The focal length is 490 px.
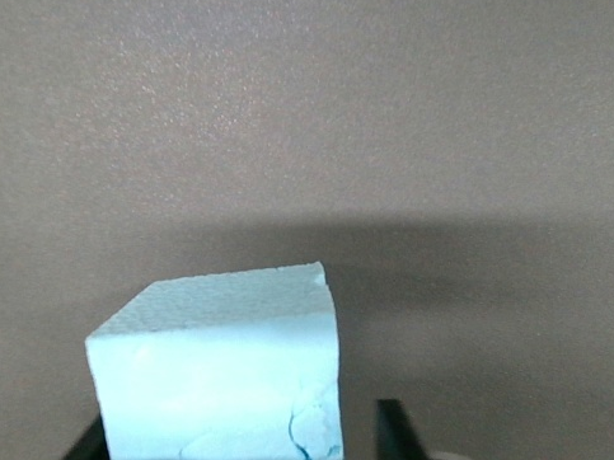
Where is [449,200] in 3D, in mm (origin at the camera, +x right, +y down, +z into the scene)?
(46, -10, 163)

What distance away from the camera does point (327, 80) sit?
158 mm

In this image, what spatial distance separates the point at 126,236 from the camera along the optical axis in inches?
6.38

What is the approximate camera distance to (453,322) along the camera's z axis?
167 mm

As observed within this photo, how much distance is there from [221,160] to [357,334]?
0.074m

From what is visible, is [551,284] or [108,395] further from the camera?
[551,284]

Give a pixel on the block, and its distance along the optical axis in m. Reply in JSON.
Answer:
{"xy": [221, 414], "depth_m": 0.103}

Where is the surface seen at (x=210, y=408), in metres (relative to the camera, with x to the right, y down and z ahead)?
(-0.021, 0.038, 0.103)

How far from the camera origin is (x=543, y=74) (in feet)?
0.522

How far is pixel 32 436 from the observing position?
0.556ft

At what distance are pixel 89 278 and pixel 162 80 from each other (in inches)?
2.76

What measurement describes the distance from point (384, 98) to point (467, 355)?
9.0cm

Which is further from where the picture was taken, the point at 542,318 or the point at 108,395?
the point at 542,318

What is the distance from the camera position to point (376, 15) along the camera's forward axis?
6.14 inches

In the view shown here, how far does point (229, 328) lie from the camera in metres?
0.101

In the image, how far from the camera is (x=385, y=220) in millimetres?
163
